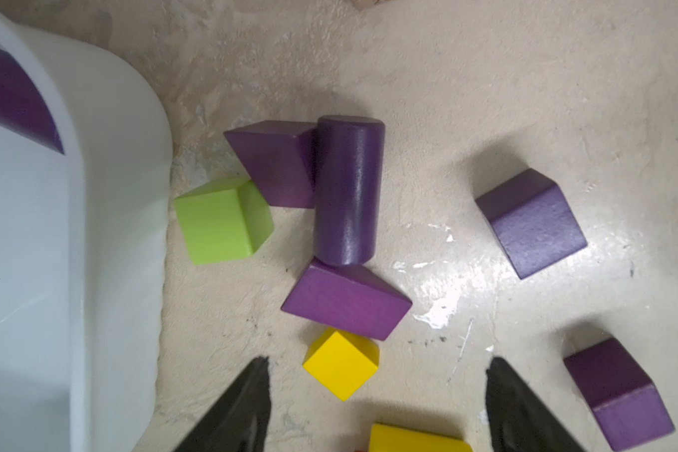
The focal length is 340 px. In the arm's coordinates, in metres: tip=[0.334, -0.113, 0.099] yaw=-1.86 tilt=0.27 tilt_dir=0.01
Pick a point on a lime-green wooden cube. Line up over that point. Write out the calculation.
Lime-green wooden cube: at (224, 217)
Spot straight below the gripper: (393, 250)
Offset right in the image ≈ -0.073 m
Offset up in the image ≈ 0.024 m
Image right, in the arm's axes = (cos(yaw), sin(yaw)) = (cos(-1.86), sin(-1.86)) = (-0.285, -0.958)
Image up, in the arm's axes = (-sin(yaw), cos(yaw)) = (0.958, -0.285)
Move = offset right * image right + offset up * image up = -0.073 * (-0.285, -0.958) + 0.024 * (0.958, -0.285) = (0.044, 0.063) m
Target = tip + move = (0.334, -0.113) + (0.044, 0.063) = (0.378, -0.050) m
Length of the move = sqrt(0.044^2 + 0.063^2) = 0.077 m
Lined up to begin with (within 0.02 m)? 0.077 >= 0.02, so no
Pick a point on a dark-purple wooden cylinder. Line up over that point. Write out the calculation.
Dark-purple wooden cylinder: at (350, 137)
Spot straight below the gripper: (393, 250)
Offset right in the image ≈ -0.016 m
Offset up in the image ≈ 0.057 m
Image right, in the arm's axes = (cos(yaw), sin(yaw)) = (cos(-1.86), sin(-1.86)) = (-0.285, -0.958)
Image up, in the arm's axes = (-sin(yaw), cos(yaw)) = (0.958, -0.285)
Move = offset right * image right + offset up * image up = -0.016 * (-0.285, -0.958) + 0.057 * (0.958, -0.285) = (0.059, -0.001) m
Target = tip + move = (0.334, -0.113) + (0.059, -0.001) = (0.393, -0.114) m
Length of the move = sqrt(0.059^2 + (-0.001)^2) = 0.059 m
Lined up to begin with (within 0.02 m)? 0.059 >= 0.02, so no
